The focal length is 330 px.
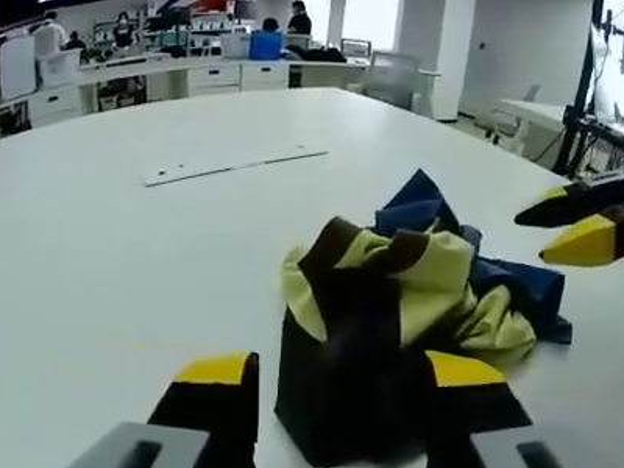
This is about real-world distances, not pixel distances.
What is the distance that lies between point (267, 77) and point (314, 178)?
2129 mm

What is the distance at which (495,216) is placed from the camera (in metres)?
0.38

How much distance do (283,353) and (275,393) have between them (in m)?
0.03

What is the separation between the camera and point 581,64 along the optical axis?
2842 millimetres

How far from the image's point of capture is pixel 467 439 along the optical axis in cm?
6.4

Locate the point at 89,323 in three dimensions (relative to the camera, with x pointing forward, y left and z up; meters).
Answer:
(0.204, 0.171, -0.070)

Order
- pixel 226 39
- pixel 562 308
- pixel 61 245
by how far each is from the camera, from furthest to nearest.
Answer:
pixel 226 39
pixel 61 245
pixel 562 308

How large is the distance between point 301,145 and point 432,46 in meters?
4.02

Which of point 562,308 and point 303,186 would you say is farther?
point 303,186

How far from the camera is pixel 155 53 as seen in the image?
405.5cm

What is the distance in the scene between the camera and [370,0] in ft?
15.77

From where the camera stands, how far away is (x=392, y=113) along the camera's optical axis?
0.86m

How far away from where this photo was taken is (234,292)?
0.25 metres

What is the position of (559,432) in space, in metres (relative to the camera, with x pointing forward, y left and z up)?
(0.140, -0.158, -0.135)

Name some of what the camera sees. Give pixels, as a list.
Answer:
- single white table (39, 272)

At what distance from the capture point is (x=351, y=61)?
281.2 cm

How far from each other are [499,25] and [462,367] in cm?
541.2

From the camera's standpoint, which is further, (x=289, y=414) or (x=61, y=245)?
(x=61, y=245)
